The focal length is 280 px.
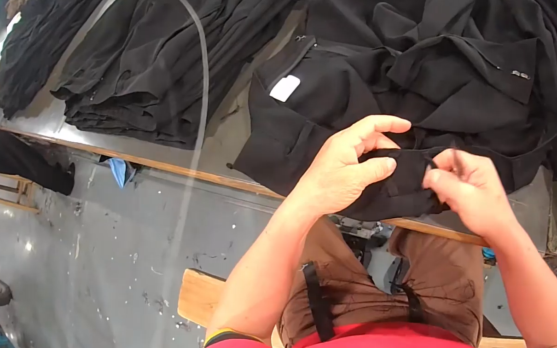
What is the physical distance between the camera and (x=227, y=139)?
1.245ft

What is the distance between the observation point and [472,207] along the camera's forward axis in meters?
0.215

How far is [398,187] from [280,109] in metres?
0.156

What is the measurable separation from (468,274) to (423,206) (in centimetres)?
28.6

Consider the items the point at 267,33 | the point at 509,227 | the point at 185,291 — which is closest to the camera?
the point at 509,227

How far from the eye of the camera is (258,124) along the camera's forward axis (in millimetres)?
325

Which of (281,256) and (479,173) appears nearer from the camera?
(479,173)

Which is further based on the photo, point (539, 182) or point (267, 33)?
point (267, 33)

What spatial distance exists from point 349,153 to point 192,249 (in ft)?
3.810

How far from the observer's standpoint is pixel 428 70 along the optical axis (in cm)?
27.8

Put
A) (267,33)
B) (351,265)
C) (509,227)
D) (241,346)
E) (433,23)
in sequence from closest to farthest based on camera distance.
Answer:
(509,227), (241,346), (433,23), (267,33), (351,265)

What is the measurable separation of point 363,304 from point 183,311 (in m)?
0.448

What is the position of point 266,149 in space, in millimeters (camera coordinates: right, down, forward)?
(-14, -28, 322)

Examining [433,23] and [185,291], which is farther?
[185,291]

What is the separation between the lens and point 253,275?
11.05 inches

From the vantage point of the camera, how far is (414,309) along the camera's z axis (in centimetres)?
36.1

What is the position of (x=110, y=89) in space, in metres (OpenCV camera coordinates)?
(-0.243, -0.125, 0.340)

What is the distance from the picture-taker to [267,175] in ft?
1.074

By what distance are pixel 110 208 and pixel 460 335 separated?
1.749 m

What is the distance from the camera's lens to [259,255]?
0.935 feet

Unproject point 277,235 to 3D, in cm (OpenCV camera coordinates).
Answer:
(-0.1, 6.1, 27.6)

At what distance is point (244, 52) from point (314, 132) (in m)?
0.176

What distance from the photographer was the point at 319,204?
10.23 inches
